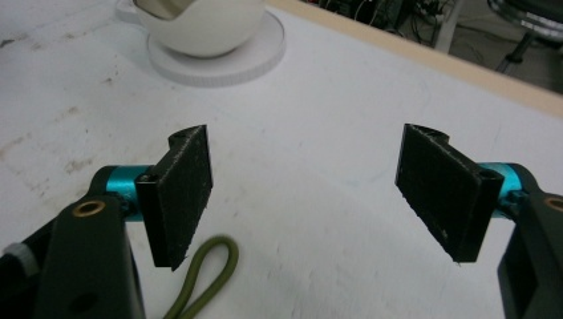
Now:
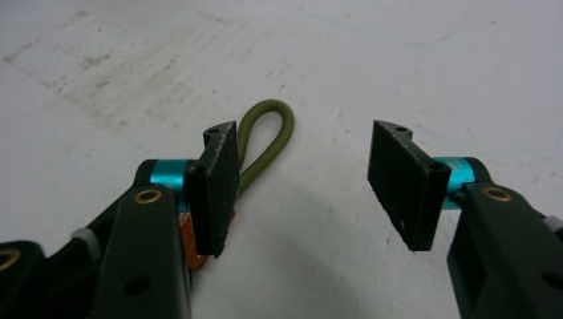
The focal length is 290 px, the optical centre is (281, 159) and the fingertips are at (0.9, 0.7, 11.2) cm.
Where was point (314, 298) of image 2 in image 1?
out of view
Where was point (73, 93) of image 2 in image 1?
[54, 199]
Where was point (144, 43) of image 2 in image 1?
[124, 151]
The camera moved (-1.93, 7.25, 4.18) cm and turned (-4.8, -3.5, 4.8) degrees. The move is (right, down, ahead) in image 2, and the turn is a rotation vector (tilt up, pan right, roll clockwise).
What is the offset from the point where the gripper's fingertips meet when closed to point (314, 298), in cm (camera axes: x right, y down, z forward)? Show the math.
Match in image 1: out of view, so can't triangulate
Depth ~ 12.0 cm
Right of the camera = (x - centre x) * depth / focal length = (314 - 281) * 12.0 / 290 = 1.4 cm
Down from the camera = (y - centre y) * depth / focal length = (298 - 159) * 12.0 / 290 = 5.8 cm
Offset = (right, down, depth) - fingertips = (1.4, 5.8, 12.0) - (0.9, 0.7, 11.2) = (0.5, 5.1, 0.8) cm
Between the fingers? no
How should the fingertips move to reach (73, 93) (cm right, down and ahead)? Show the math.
Match in image 1: (54, 199)
Lens distortion: small
Corrected for the turn = (54, 199) rotated by (4.8, 3.5, -4.8) degrees = (86, 190)
Parallax in y = 190 - 93 = 97 px
Pixels from centre = 190 - 159 = 31 px
Depth = (focal length * move down - pixels from centre * move ahead) / parallax = (290 * 7.25 - 31 * 4.18) / 97 = (2102.5 - 129.58) / 97 = 1972.92 / 97 = 20.3 cm
Right of the camera = (x - centre x) * depth / focal length = (73 - 281) * 20.3 / 290 = -14.6 cm
Down from the camera = (y - centre y) * depth / focal length = (93 - 159) * 20.3 / 290 = -4.6 cm
Offset = (right, down, depth) - fingertips = (-14.6, -4.6, 20.3) - (0.9, 0.7, 11.2) = (-15.5, -5.3, 9.1) cm
Between the fingers? no
